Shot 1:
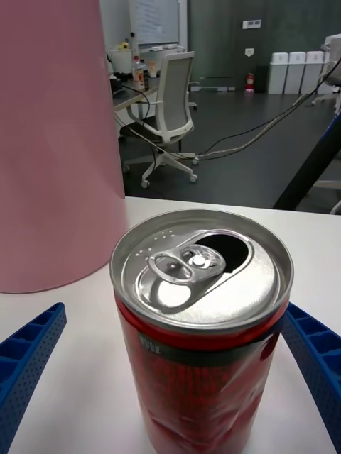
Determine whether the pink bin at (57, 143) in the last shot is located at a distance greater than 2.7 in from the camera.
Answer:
Yes.
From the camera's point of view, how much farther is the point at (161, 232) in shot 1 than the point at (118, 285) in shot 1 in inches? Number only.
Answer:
0.9
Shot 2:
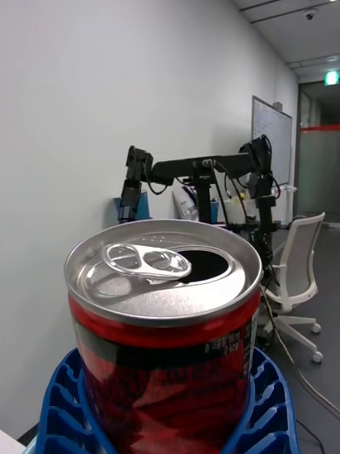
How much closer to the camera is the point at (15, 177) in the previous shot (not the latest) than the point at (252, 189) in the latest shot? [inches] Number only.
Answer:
25.2
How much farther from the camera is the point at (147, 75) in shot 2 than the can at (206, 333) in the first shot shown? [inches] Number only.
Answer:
80.6
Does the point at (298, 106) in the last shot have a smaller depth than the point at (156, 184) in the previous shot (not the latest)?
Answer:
No.
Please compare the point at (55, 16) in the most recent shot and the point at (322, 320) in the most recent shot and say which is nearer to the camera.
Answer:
point at (55, 16) in the most recent shot
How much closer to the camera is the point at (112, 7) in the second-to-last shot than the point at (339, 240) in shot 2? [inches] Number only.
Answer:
93.8
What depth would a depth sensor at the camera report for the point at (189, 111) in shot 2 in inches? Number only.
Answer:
102.8
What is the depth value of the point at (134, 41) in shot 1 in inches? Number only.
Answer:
103.9
